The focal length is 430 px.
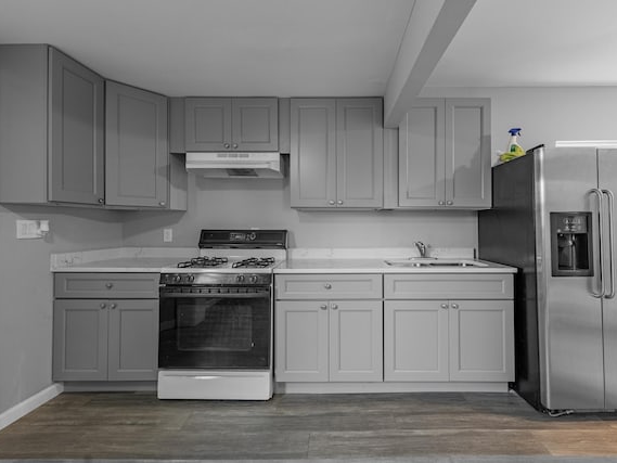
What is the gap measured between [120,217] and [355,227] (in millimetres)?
2043

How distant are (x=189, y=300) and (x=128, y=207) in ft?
3.04

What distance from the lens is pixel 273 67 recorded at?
2.92m

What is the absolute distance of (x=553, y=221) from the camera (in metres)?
2.66

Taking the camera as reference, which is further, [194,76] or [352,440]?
[194,76]

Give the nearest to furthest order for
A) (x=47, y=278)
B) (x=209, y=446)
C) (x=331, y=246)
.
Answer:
(x=209, y=446) → (x=47, y=278) → (x=331, y=246)

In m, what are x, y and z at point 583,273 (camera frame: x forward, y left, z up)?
(2.64, -1.69, -0.26)

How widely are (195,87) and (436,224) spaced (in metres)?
2.24

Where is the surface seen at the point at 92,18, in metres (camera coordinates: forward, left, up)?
(2.32, 1.14, 1.12)

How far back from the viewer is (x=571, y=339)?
2632 mm

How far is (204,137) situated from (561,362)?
2951 millimetres

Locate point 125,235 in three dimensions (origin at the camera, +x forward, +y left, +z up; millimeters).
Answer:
(3830, 1600, -38)

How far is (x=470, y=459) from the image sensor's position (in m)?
2.19

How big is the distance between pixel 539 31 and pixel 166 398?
3.33 m

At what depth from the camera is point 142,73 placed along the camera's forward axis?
3062 mm

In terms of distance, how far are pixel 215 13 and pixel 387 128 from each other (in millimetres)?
1649

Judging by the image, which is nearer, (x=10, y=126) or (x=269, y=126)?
(x=10, y=126)

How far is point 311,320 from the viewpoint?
3035 mm

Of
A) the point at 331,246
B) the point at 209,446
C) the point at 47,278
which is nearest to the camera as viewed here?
the point at 209,446

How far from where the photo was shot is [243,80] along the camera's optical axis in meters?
3.16

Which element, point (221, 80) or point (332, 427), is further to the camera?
point (221, 80)

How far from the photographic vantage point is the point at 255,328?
2.97 meters

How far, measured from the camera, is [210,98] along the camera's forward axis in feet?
11.4
